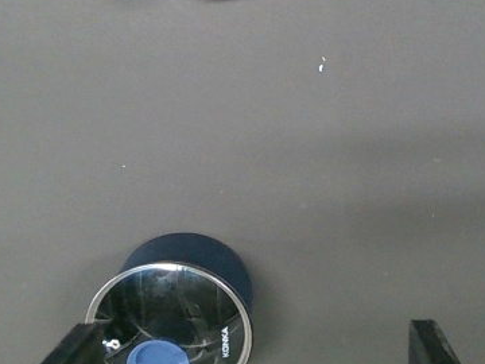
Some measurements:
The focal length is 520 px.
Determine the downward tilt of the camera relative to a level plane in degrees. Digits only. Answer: 70
